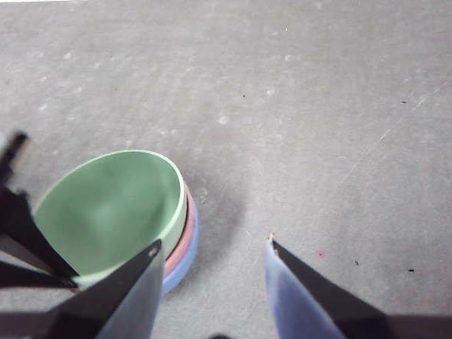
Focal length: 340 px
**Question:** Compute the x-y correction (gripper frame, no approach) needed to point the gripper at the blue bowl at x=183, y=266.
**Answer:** Left: 29 millimeters / down: 115 millimeters.

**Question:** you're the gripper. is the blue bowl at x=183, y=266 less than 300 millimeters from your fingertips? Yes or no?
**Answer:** Yes.

